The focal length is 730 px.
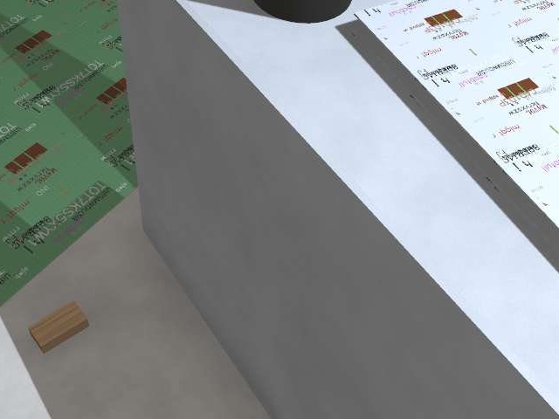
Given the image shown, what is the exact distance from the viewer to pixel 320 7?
14.19 inches

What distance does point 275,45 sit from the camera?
35.6cm

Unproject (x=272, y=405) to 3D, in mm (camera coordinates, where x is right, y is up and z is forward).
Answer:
(-5, -141, 523)

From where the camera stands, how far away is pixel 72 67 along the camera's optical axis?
6.235 ft

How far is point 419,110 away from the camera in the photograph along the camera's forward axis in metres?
0.34

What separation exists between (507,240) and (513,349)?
49 mm

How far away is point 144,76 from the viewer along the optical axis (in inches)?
18.24

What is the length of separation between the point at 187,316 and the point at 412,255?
1.103ft

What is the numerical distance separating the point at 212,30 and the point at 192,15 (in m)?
0.02

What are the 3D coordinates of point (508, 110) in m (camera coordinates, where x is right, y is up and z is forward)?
(0.100, 0.043, 0.323)

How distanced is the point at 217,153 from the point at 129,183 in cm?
130.0

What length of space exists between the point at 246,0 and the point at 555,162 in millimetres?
173

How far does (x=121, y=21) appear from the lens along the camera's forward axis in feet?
1.50

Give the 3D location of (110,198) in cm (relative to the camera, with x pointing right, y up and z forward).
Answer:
(-38.4, 2.5, 164.3)

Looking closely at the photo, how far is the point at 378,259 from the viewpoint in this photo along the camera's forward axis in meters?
0.31

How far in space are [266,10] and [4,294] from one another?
49.65 inches

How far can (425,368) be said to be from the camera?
12.30 inches

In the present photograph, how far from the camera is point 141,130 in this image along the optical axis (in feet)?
1.70
